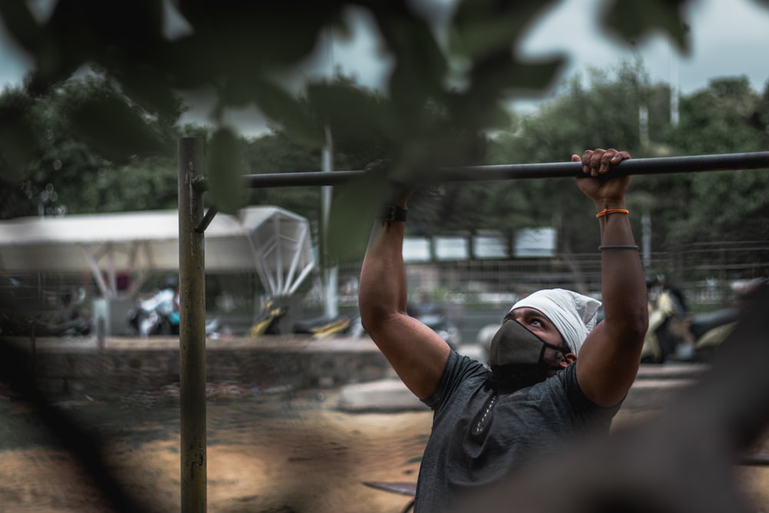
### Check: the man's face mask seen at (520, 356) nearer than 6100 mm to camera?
Yes

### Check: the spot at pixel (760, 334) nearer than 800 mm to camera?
No

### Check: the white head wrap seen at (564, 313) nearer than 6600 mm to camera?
Yes

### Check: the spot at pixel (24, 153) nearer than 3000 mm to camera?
Yes

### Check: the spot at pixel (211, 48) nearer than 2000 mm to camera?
Yes

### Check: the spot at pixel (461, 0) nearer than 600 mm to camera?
No

